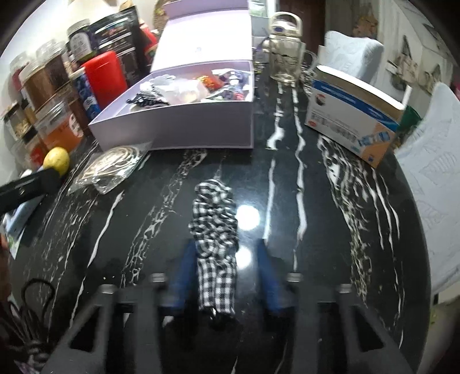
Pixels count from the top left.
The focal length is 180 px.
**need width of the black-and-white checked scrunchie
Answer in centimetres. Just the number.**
3

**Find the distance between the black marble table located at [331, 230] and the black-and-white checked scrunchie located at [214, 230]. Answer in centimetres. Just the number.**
10

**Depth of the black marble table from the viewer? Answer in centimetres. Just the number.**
13

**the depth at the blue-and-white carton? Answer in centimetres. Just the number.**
15

